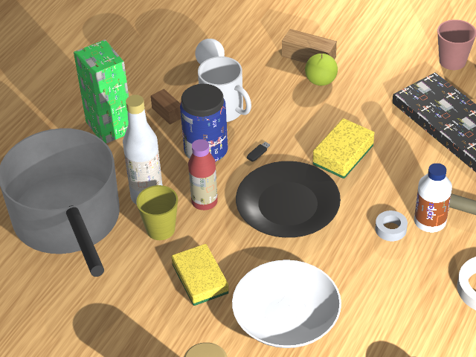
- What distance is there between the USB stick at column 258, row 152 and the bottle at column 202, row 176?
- 0.19 m.
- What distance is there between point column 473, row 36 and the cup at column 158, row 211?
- 0.74 m.
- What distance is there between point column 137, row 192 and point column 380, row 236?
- 0.44 m.
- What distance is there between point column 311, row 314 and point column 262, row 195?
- 0.28 m.
